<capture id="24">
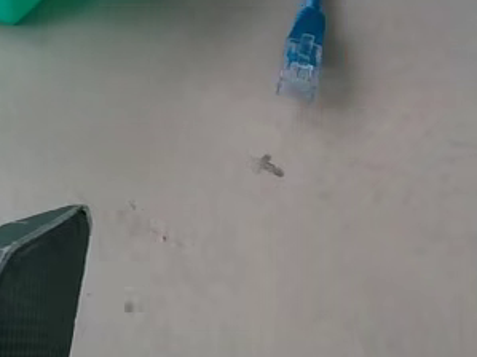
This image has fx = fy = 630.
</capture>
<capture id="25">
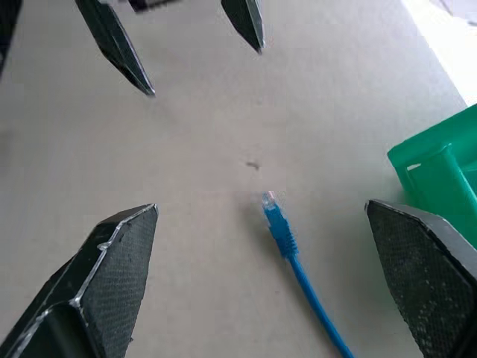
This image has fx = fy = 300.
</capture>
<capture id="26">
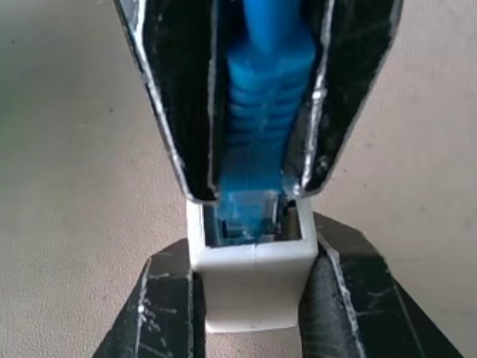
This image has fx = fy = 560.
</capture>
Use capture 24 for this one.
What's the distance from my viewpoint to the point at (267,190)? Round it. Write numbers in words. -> Sixteen centimetres
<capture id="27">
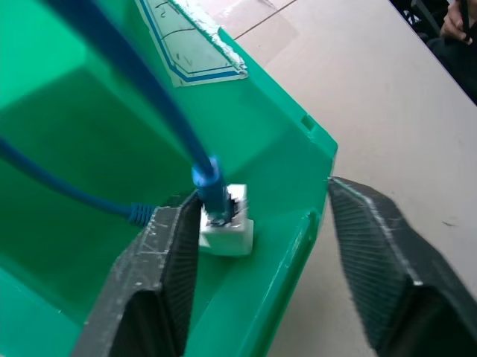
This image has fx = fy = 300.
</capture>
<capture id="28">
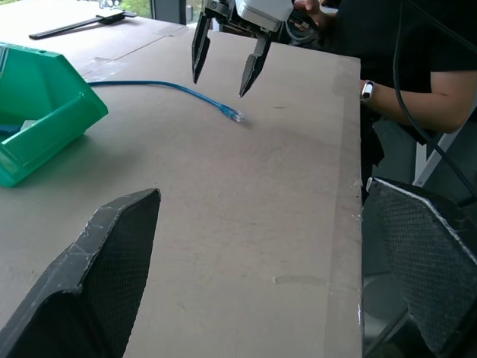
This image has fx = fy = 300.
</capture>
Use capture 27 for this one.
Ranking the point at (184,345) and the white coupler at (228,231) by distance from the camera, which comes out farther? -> The white coupler at (228,231)
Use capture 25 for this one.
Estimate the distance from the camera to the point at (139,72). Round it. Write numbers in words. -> Sixteen centimetres
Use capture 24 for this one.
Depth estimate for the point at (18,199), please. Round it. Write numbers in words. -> Sixteen centimetres
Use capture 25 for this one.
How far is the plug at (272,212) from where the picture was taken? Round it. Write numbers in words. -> Eighteen centimetres
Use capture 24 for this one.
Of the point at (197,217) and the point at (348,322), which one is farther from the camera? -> The point at (197,217)
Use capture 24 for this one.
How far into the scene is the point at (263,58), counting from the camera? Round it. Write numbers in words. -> Twenty centimetres
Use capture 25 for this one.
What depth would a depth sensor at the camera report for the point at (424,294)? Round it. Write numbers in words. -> Seven centimetres
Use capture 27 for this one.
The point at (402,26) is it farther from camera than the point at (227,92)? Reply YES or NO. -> YES
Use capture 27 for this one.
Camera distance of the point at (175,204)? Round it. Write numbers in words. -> Eight centimetres
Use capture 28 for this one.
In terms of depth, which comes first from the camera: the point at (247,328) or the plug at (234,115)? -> The point at (247,328)
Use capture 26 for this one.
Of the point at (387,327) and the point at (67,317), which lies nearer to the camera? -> The point at (387,327)
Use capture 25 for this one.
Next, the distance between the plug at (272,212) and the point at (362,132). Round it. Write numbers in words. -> Nine centimetres
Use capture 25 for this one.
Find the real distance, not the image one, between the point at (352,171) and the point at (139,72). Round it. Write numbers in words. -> Fifteen centimetres
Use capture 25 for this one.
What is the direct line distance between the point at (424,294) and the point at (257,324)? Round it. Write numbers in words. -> Eleven centimetres
